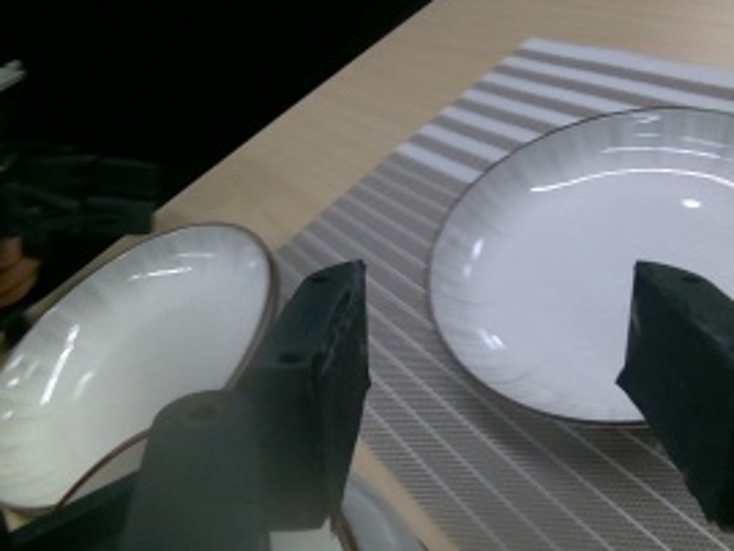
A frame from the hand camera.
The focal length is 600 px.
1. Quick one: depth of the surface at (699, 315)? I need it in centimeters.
7.7 cm
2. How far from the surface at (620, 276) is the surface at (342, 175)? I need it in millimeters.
232 mm
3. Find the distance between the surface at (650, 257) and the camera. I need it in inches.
10.3 in
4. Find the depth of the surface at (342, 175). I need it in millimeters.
437 mm
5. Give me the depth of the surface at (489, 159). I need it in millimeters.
375 mm
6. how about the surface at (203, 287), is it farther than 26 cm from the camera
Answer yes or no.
yes
